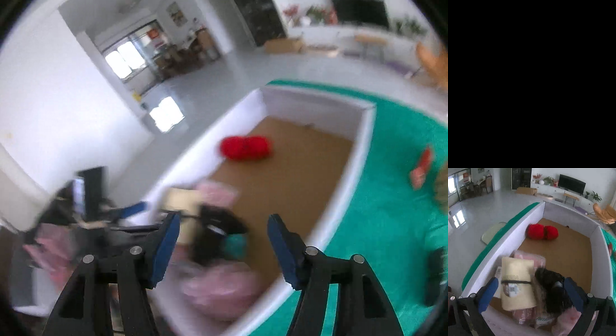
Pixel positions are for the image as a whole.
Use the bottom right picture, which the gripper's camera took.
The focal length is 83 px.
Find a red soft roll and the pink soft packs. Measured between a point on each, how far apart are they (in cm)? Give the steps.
Red soft roll: at (541, 231), depth ≈ 30.0 cm
Pink soft packs: at (536, 259), depth ≈ 25.4 cm
Offset in the image plane ≈ 10.5 cm
Depth offset = 30.0 - 25.4 = 4.6 cm
Straight-line distance = √(offset in the image plane² + depth offset²) = √(10.5² + 4.6²) = 11.5 cm
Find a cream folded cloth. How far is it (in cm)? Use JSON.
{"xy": [516, 283], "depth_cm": 16.9}
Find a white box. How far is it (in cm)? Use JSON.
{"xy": [508, 237], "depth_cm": 21.3}
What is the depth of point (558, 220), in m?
0.405
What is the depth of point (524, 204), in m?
1.827
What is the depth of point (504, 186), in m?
2.841
